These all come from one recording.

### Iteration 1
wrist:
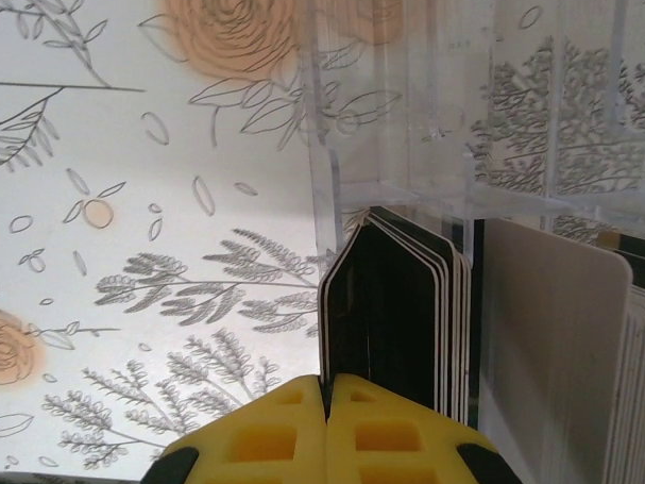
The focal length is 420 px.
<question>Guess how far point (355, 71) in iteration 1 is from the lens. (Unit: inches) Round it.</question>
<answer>5</answer>

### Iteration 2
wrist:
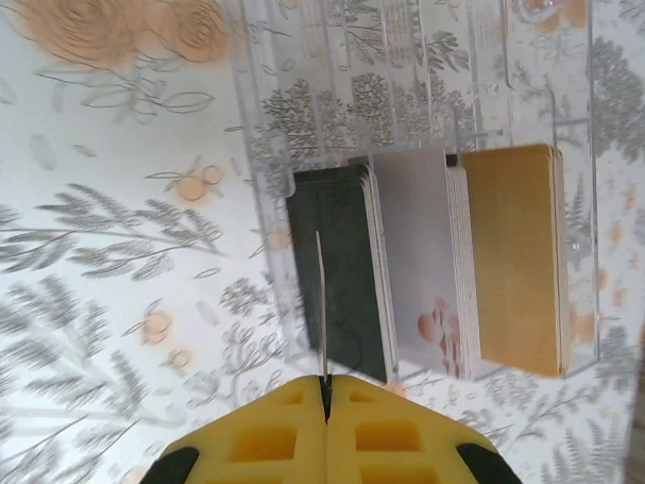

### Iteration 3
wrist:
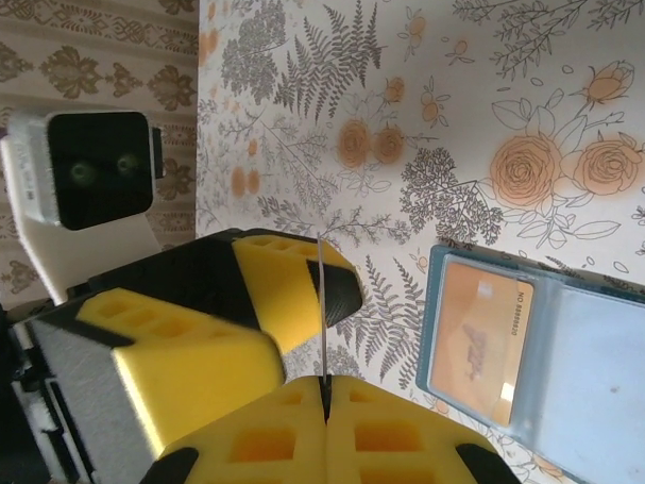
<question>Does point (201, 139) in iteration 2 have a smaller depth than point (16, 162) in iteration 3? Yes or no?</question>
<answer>No.</answer>
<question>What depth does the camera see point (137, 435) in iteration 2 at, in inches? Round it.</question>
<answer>7</answer>
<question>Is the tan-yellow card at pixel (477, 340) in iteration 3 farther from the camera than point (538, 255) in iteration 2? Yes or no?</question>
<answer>Yes.</answer>
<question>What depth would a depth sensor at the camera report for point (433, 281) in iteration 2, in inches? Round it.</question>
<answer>6</answer>
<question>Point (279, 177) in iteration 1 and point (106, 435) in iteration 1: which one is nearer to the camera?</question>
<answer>point (279, 177) in iteration 1</answer>
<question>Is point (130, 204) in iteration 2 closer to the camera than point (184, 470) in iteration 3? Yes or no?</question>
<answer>No.</answer>
